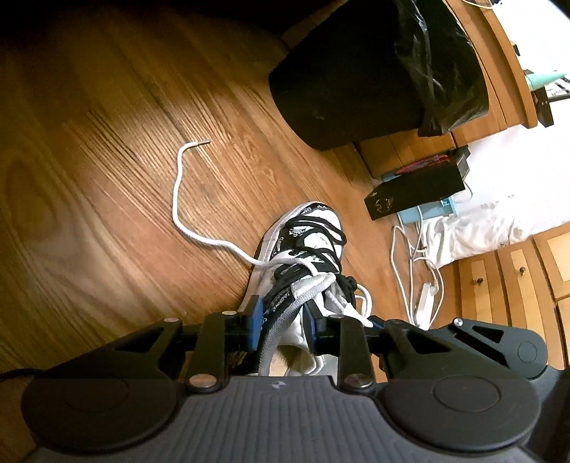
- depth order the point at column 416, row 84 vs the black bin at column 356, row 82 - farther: the black bin at column 356, row 82
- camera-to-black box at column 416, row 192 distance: 49.9cm
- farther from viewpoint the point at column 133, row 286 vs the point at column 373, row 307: the point at column 373, row 307
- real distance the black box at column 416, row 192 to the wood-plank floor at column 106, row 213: 53.6cm
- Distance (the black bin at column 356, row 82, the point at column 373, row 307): 39.6cm
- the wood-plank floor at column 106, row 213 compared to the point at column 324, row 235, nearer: the wood-plank floor at column 106, row 213
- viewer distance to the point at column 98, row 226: 16.9cm
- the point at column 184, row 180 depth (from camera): 24.1cm
